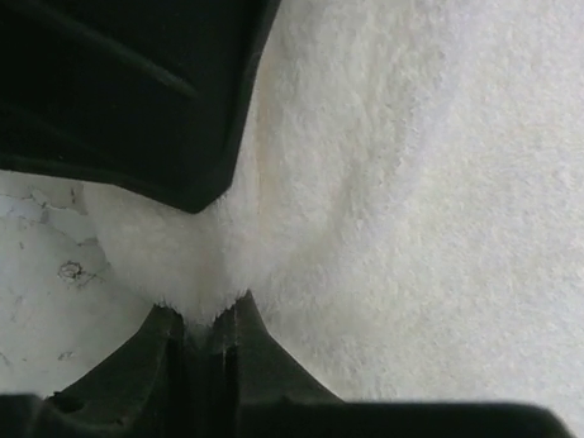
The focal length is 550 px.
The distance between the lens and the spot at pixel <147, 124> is 4 inches.
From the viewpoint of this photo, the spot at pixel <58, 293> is 6 inches away.
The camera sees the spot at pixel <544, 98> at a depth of 6 inches.
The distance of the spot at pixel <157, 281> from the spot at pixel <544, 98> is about 4 inches.
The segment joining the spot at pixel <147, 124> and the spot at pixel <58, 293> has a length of 3 inches.
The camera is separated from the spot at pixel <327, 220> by 5 inches.
